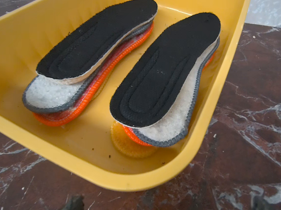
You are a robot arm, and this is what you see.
measured fingertip distance to the insoles at 165,70:
141 mm
